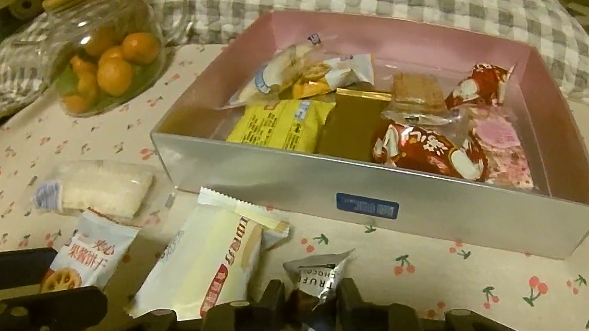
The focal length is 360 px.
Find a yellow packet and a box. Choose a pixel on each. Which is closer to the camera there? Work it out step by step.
Yellow packet: pixel (288, 125), depth ≈ 21.8 cm
Box: pixel (546, 222), depth ≈ 15.4 cm
Depths: 15.4 < 21.8
Closer: box
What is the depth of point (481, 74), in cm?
23.1
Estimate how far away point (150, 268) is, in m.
0.187
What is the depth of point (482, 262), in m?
0.175
